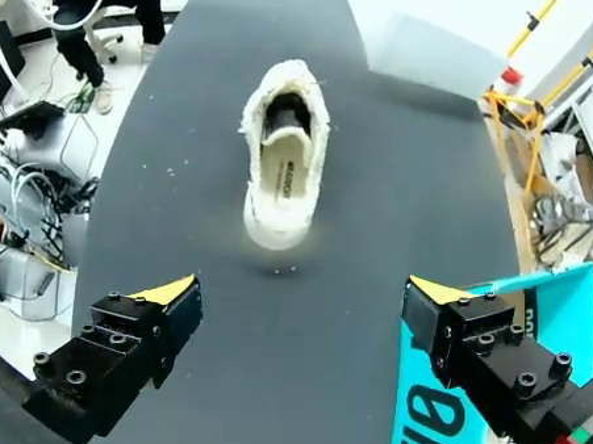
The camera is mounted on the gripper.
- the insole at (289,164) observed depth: 32.3 centimeters.
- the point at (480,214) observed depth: 39.7 centimeters.
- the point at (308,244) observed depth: 32.9 centimeters.
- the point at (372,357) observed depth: 29.9 centimeters.
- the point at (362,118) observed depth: 40.8 centimeters.
